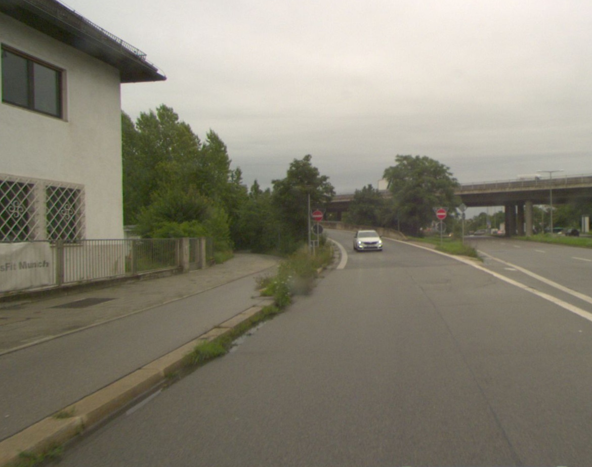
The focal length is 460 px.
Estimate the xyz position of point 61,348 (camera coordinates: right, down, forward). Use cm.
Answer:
(-295, 154, 707)

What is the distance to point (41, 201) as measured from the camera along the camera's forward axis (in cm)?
1333

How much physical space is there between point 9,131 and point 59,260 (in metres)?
3.49

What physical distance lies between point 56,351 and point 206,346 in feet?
6.02

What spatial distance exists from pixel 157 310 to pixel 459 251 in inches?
731

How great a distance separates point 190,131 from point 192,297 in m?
48.2

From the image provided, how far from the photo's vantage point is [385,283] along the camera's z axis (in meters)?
14.6

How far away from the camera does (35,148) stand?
43.3ft

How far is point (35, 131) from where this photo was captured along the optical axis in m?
13.2

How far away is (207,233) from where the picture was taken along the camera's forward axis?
20720 mm

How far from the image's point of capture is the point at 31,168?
1310 centimetres

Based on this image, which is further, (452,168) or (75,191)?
(452,168)

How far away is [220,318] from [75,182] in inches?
291

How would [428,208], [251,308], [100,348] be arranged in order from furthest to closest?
[428,208] > [251,308] > [100,348]

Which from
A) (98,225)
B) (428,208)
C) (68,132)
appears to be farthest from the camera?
(428,208)

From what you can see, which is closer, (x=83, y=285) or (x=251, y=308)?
(x=251, y=308)

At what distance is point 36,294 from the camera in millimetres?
10727

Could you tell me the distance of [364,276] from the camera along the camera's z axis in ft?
56.1

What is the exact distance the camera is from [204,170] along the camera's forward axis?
2168 inches

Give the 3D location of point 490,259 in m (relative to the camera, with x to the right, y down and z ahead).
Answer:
(9.72, 1.30, 21.38)

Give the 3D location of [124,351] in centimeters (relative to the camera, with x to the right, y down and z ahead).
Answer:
(-218, 160, 699)

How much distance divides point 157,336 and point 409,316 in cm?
432

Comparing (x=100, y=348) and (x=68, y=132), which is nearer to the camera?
(x=100, y=348)
